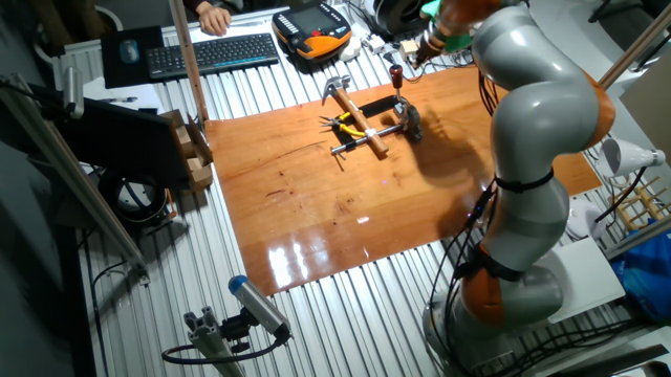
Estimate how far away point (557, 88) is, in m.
0.827
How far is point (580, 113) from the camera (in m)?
0.804
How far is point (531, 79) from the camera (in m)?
0.912
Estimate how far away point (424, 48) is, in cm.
129.3
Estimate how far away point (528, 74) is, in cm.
90.9
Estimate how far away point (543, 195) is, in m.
0.863
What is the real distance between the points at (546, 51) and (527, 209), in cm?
29.9
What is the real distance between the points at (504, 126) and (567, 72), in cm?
17.1
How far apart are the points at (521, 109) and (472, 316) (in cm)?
43.8
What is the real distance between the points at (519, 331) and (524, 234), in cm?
22.2
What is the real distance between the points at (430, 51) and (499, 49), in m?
0.389
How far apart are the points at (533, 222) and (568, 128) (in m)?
0.187
